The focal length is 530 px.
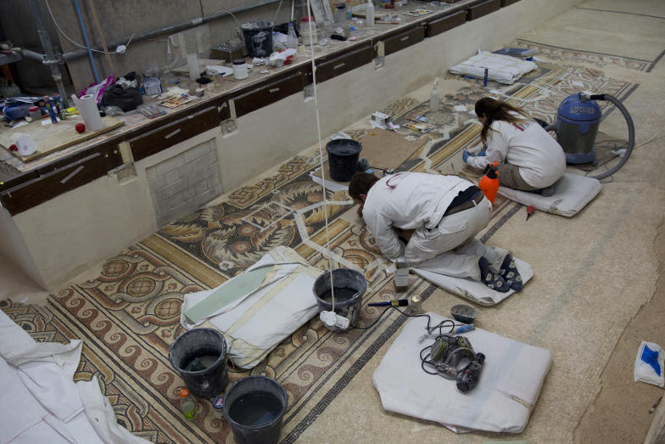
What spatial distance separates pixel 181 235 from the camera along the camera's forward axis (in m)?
4.17

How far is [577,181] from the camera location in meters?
4.54

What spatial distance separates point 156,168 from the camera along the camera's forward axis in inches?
161

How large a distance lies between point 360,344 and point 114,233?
2044 millimetres

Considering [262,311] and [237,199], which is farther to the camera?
[237,199]

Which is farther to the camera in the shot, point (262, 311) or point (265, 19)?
point (265, 19)

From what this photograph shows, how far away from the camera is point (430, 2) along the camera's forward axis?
7.07 m

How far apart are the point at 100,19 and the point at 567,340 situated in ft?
13.6

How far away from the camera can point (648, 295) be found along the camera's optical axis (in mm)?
3428

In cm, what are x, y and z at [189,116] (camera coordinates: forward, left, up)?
(416, 112, 82)

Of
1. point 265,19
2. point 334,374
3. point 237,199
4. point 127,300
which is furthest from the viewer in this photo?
point 265,19

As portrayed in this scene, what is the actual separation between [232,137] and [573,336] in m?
3.04

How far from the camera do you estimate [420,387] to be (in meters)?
2.83

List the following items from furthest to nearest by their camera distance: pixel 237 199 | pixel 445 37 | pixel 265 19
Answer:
pixel 445 37, pixel 265 19, pixel 237 199

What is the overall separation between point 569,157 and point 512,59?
2.86 metres

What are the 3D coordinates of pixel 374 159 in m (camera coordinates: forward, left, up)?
(5.15, -0.41, 0.61)

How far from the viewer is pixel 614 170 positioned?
473cm

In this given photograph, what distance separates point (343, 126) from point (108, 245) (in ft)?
9.21

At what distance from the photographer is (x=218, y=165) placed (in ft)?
14.9

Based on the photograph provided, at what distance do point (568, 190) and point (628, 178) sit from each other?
687 mm

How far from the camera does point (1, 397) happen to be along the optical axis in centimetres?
283

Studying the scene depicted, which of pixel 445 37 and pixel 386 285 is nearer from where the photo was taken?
pixel 386 285

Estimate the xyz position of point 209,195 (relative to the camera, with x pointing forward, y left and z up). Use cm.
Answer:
(455, 106, 22)
